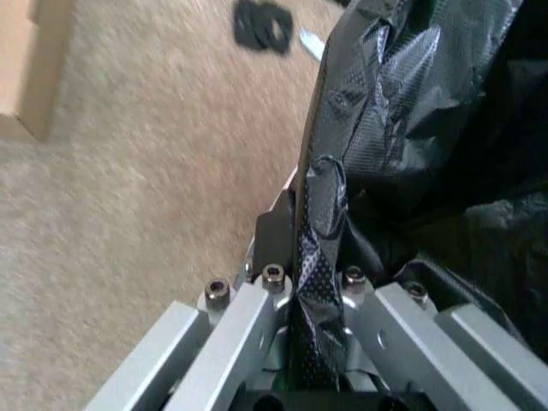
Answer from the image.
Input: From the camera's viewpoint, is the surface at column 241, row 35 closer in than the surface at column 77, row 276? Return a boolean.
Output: false
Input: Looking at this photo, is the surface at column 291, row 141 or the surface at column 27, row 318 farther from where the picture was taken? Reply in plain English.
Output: Looking at the surface at column 291, row 141 and the surface at column 27, row 318, the one further back is the surface at column 291, row 141.
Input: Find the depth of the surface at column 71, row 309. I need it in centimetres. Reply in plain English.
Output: The estimated depth of the surface at column 71, row 309 from the camera is 25.5cm.
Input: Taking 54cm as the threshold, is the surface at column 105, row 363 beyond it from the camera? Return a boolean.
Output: false
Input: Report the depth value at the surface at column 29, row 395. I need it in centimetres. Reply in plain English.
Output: The camera depth at the surface at column 29, row 395 is 23.5cm.
